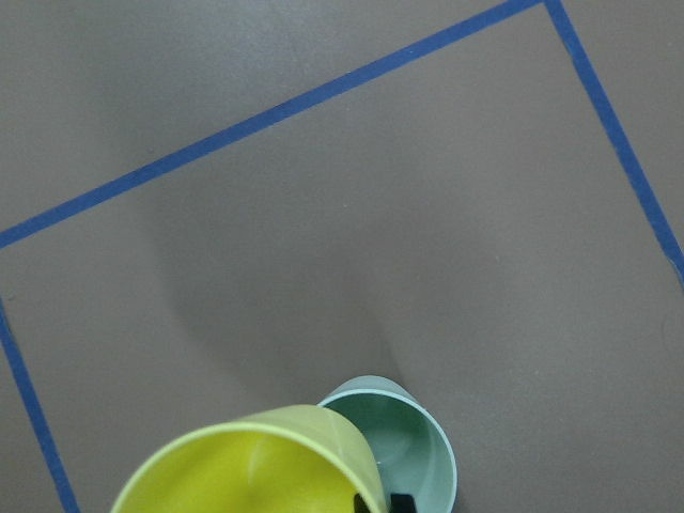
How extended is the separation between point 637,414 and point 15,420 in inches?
14.73

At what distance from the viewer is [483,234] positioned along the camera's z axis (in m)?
0.294

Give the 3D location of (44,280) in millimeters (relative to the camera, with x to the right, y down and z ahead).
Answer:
(-183, 16, 303)

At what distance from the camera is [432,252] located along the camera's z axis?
0.967 ft

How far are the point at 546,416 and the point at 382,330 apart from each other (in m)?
0.109

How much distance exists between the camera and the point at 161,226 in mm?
301

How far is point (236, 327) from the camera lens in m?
0.298

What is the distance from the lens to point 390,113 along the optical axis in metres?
0.298

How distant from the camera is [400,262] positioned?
0.295 meters

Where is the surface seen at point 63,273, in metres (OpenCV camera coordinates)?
(-0.171, 0.011, 0.302)

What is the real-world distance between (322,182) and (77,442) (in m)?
0.218

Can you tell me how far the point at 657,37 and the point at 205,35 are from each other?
27.3cm

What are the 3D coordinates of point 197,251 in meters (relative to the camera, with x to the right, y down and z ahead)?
(-0.088, -0.002, 0.300)

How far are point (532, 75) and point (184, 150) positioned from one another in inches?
8.48

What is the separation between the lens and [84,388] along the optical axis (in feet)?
0.985

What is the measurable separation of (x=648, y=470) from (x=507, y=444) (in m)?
0.084

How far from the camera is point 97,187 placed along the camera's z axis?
303 mm

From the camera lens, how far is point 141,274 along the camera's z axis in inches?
11.84
